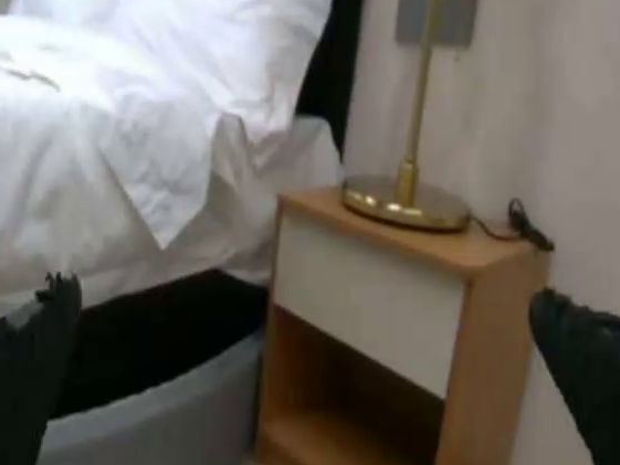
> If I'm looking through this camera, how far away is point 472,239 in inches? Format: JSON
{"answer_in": 36.0}
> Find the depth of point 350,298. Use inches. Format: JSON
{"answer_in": 35.7}
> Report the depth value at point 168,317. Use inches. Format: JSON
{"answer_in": 36.0}
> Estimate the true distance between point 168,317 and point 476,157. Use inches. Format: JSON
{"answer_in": 25.9}
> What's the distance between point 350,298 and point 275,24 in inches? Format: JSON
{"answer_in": 19.3}
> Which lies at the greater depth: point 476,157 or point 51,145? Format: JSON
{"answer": "point 476,157"}
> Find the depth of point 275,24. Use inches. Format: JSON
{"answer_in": 45.0}
